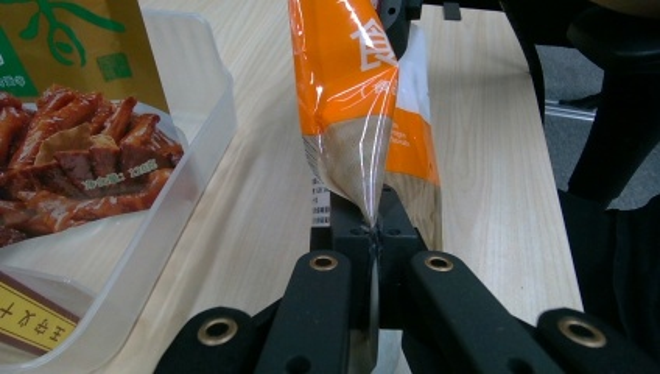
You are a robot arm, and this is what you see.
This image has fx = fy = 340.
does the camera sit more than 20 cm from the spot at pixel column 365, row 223 no
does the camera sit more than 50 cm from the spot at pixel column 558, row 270 no
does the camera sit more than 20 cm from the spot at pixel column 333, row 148 no
